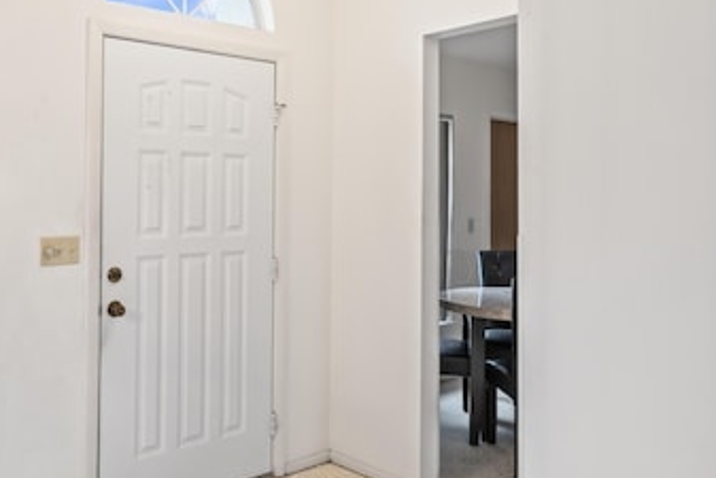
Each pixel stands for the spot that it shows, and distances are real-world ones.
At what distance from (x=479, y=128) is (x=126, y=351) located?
13.1 ft

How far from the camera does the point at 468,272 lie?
5906 mm

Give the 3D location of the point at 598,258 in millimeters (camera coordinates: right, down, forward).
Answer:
(386, 27, 1162)

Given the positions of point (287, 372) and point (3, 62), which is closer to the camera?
point (3, 62)

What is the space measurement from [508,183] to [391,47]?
10.8ft

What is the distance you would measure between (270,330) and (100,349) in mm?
863

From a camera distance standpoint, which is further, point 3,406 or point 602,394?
point 3,406

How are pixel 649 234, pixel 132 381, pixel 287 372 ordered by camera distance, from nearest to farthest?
pixel 649 234
pixel 132 381
pixel 287 372

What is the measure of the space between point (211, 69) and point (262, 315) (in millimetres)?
1174

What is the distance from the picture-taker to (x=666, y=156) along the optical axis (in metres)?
1.08

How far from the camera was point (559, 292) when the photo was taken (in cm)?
122

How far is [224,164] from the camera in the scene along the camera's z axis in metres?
2.91

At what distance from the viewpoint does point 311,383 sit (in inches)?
133

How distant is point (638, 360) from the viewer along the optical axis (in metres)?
1.13

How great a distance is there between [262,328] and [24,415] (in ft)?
3.71

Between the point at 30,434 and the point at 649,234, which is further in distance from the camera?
the point at 30,434

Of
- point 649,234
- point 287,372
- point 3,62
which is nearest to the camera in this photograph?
point 649,234

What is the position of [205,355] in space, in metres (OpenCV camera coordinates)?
(-0.69, 0.52, 2.92)

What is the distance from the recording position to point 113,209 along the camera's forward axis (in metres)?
2.55

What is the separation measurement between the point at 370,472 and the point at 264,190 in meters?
1.45

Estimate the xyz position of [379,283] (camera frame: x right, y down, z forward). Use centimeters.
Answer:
(8, 21, 323)

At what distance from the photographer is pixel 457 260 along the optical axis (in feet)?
18.9

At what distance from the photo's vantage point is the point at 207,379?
2932 mm
